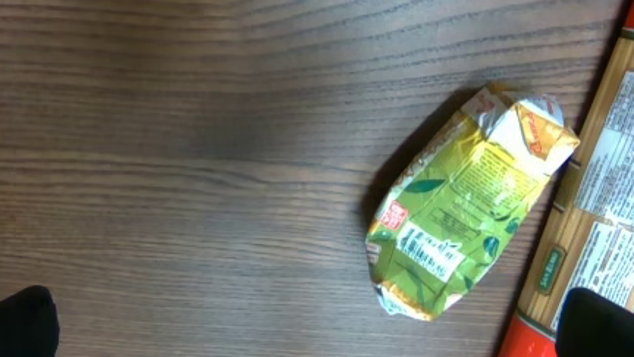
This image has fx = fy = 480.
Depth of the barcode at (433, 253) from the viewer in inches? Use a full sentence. The camera sees the barcode at (433, 253) at a depth of 10.3 inches.
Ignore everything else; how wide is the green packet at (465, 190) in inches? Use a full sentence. The real-world width of the green packet at (465, 190) is close to 2.5 inches.
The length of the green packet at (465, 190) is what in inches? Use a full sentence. Based on the photo, the length of the green packet at (465, 190) is estimated at 5.4 inches.
